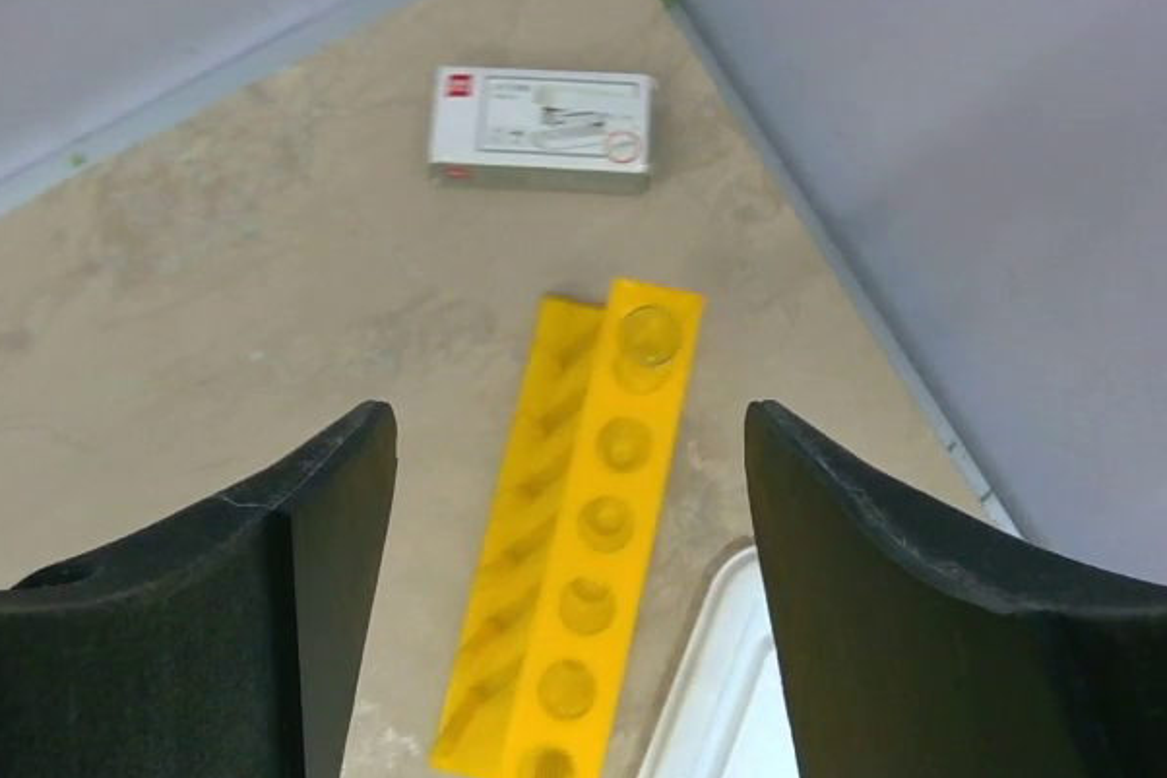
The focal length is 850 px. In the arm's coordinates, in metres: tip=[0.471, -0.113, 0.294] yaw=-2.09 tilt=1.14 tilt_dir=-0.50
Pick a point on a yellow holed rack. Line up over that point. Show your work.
Yellow holed rack: pixel (536, 678)
Going straight down, the gripper lands at: (596, 484)
Offset right in the image ≈ -0.023 m
Offset up in the image ≈ -0.073 m
Image right, in the arm's axes = (cos(yaw), sin(yaw)) = (cos(-2.09), sin(-2.09)) = (-0.496, -0.868)
Image up, in the arm's axes = (-sin(yaw), cos(yaw)) = (0.868, -0.496)
Move = offset right * image right + offset up * image up = -0.023 * (-0.496, -0.868) + (-0.073) * (0.868, -0.496) = (-0.052, 0.056) m
Target = tip + move = (0.471, -0.113) + (-0.052, 0.056) = (0.419, -0.057) m
Length of the move = sqrt((-0.052)^2 + 0.056^2) = 0.076 m
Lined up before moving (within 0.02 m)? 0.076 >= 0.02, so no
